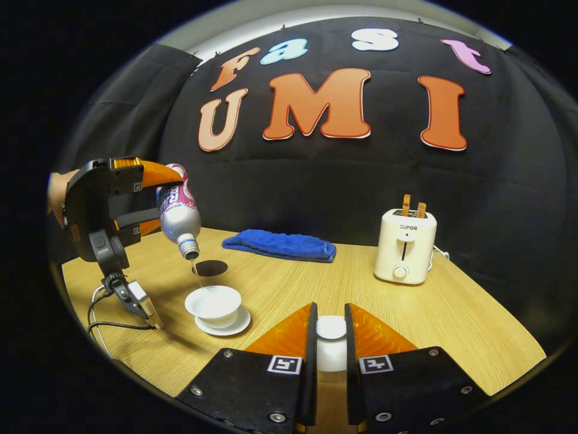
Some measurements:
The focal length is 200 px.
Operator: Point to the folded blue cloth. Return JSON.
Robot: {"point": [279, 245]}
Operator: Depth order question: does the spot at pixel (x=448, y=167) come after the cream toaster going away from the camera? Return JSON.
Robot: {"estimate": true}
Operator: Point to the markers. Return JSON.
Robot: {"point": null}
Operator: Point to a wooden table, then give the depth in mm. Return JSON.
Robot: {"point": [453, 325], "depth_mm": 165}
